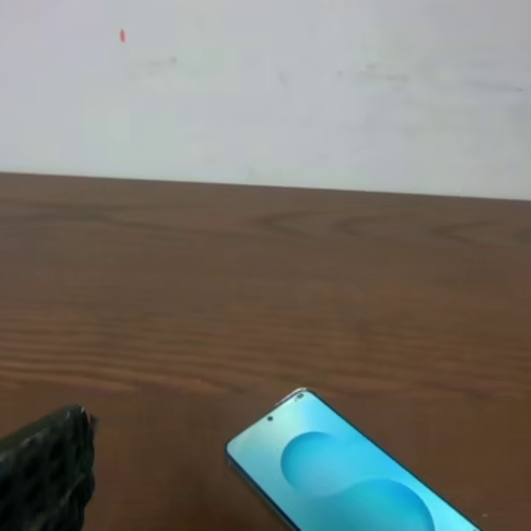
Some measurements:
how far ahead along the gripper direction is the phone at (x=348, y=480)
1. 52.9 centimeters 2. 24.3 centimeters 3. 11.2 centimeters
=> 3
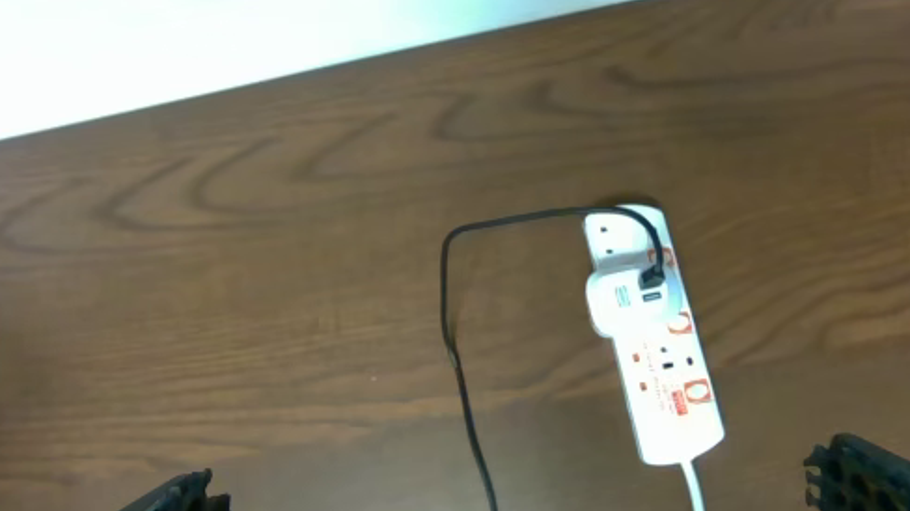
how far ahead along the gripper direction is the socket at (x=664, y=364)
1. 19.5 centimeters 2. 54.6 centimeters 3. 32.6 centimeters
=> 3
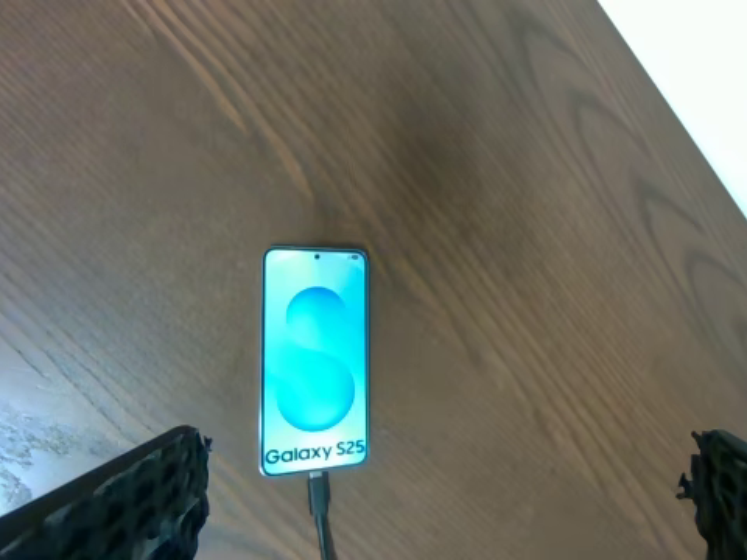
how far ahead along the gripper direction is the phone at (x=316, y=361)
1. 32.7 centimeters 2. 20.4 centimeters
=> 2
